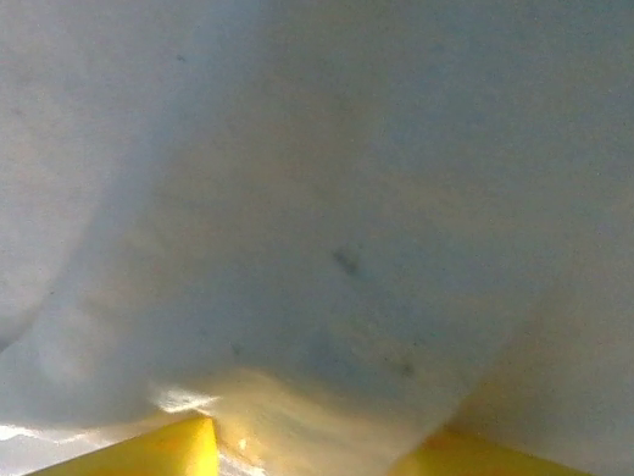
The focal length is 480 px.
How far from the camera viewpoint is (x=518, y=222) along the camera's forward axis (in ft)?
0.219

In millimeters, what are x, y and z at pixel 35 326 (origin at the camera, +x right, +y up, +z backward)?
(-62, -20, -101)

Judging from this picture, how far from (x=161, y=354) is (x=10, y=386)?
0.171 ft

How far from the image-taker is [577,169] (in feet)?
0.202

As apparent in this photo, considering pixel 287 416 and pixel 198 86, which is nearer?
pixel 198 86

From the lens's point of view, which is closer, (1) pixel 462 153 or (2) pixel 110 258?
(1) pixel 462 153

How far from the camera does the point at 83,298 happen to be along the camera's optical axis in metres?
0.093

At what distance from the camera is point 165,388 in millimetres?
101

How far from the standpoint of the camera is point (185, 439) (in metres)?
0.077

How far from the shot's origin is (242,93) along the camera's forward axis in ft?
0.212

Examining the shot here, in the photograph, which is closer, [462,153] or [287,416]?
[462,153]

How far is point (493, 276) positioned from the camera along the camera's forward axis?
72 millimetres

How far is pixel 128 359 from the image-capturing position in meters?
0.100

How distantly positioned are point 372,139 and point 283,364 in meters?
0.047

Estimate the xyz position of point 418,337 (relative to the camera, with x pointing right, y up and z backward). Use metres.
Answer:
(0.017, -0.017, -0.081)

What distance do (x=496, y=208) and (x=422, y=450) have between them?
0.040m

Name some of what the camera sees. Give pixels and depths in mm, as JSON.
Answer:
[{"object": "white t-shirt", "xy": [327, 148], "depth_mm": 67}]

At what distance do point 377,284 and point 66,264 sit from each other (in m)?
0.059
